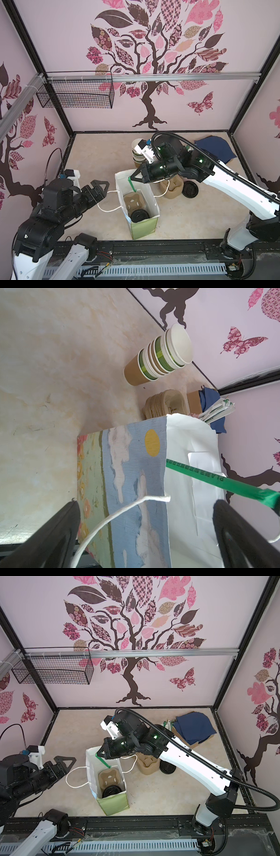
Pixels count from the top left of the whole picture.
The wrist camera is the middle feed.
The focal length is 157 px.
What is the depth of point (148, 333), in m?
0.589
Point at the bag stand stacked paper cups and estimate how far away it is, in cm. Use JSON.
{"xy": [160, 356], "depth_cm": 36.2}
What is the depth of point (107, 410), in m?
0.427
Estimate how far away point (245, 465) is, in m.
0.798
